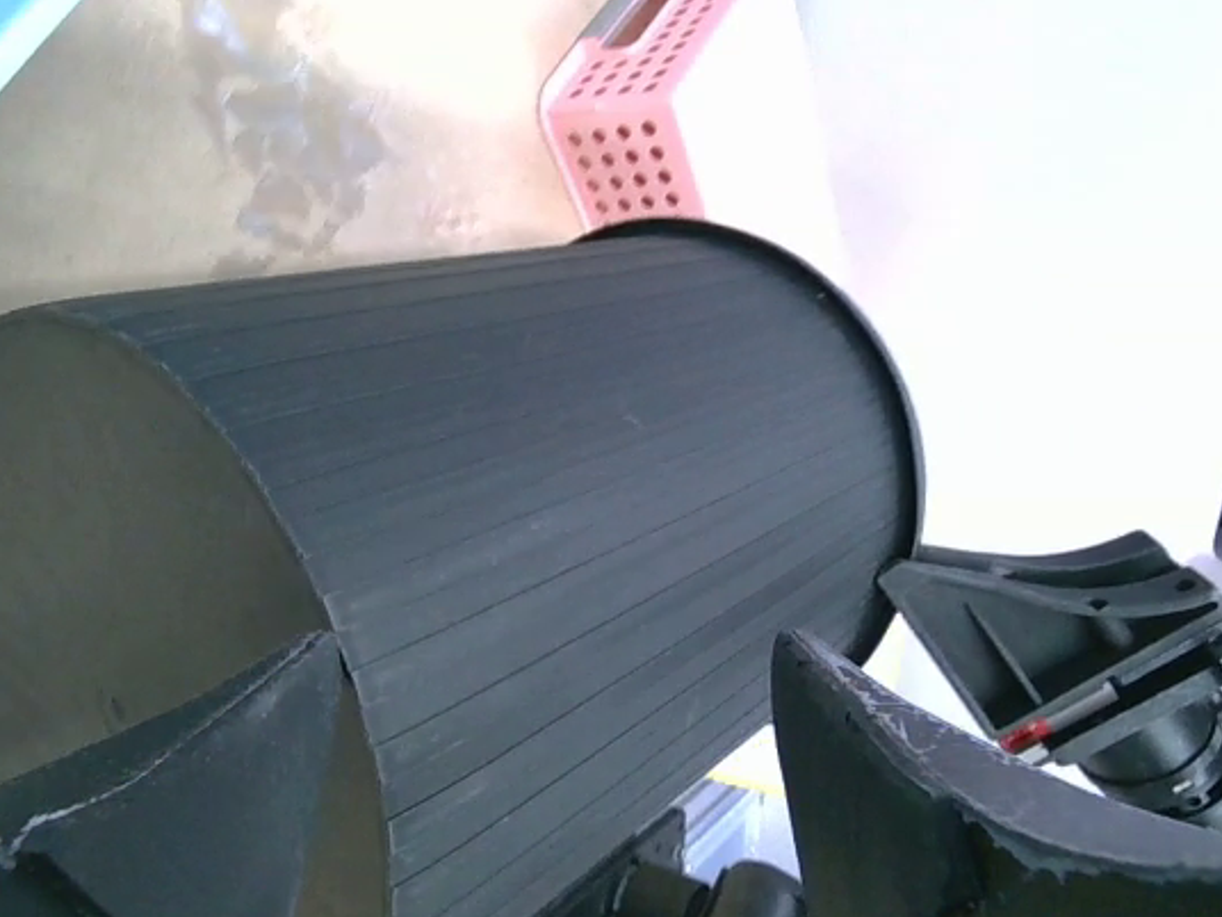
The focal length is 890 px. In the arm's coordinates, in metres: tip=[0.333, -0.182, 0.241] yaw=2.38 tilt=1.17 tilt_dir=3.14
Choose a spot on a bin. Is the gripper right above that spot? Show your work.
Bin: at (550, 402)
Where the gripper would land: (113, 567)
Error right in the image ≈ 0.073 m
Error up in the image ≈ 0.038 m
Image right, in the arm's axes = (cos(yaw), sin(yaw)) = (cos(2.38), sin(2.38)) = (-0.724, 0.690)
Image up, in the arm's axes = (-sin(yaw), cos(yaw)) = (-0.690, -0.724)
Move = error right × image right + error up × image up = 0.073 × (-0.724, 0.690) + 0.038 × (-0.690, -0.724) = (-0.079, 0.023) m
Target = tip + move = (0.333, -0.182) + (-0.079, 0.023) = (0.254, -0.159) m
Distance to move = √((-0.079)² + 0.023²) = 0.082 m
Lined up (within 0.02 m)? 0.082 ≥ 0.02, so no
